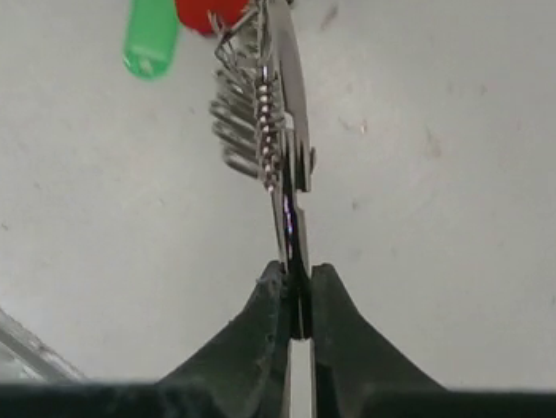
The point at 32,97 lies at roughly 29.8 cm from the camera.
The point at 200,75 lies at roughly 29.8 cm from the camera.
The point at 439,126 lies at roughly 31.5 cm from the camera.
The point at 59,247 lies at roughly 33.1 cm from the camera.
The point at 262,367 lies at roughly 8.3 cm from the camera.
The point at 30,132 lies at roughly 30.5 cm from the camera.
